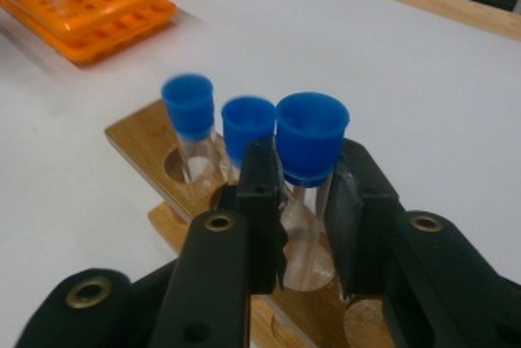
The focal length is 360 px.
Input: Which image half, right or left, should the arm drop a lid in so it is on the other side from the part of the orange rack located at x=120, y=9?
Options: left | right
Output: right
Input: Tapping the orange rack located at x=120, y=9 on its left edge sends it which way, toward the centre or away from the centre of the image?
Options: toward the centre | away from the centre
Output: toward the centre
